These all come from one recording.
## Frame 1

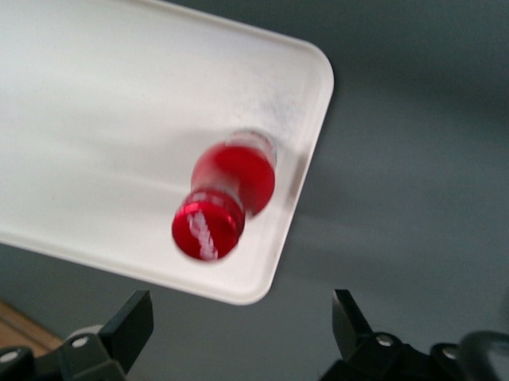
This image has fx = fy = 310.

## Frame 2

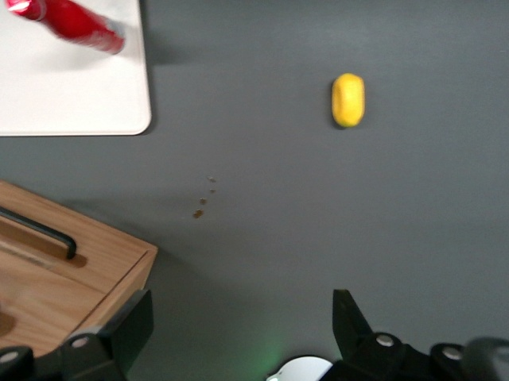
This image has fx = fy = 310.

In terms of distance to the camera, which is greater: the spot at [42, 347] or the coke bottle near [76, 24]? coke bottle near [76, 24]
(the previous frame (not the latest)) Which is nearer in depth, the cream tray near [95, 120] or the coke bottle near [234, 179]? coke bottle
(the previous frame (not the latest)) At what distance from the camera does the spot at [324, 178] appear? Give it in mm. 301
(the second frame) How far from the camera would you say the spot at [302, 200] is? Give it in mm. 569
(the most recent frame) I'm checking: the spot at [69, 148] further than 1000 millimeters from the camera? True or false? False
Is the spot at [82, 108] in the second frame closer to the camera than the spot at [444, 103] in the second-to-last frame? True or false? False
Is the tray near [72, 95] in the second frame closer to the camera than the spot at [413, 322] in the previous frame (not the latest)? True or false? False
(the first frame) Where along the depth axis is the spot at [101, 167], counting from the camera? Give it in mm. 306
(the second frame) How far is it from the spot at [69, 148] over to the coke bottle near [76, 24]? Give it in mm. 249
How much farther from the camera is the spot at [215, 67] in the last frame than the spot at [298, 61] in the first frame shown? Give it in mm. 238
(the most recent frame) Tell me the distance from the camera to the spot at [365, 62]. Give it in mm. 497
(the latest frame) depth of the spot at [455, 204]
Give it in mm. 559
